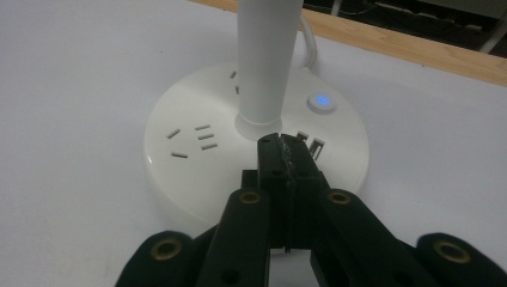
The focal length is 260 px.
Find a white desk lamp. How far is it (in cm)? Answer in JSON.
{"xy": [246, 99], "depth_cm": 11.7}
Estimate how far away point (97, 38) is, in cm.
23.1
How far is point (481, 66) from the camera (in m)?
0.28
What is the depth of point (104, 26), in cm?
24.3
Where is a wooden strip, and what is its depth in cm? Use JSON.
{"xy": [480, 66], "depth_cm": 28.2}
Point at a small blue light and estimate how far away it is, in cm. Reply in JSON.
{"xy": [323, 99], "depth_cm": 14.9}
